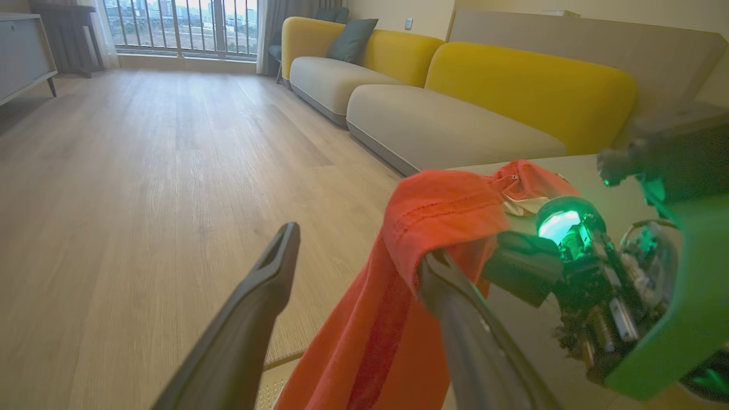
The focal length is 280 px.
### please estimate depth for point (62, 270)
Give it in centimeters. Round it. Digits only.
71

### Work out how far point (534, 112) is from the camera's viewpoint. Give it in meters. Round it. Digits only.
1.50

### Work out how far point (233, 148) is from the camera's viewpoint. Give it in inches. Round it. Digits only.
60

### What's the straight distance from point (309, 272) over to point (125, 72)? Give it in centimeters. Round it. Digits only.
329

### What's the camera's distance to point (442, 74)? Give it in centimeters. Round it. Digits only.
194

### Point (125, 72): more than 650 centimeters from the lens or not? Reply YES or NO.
NO

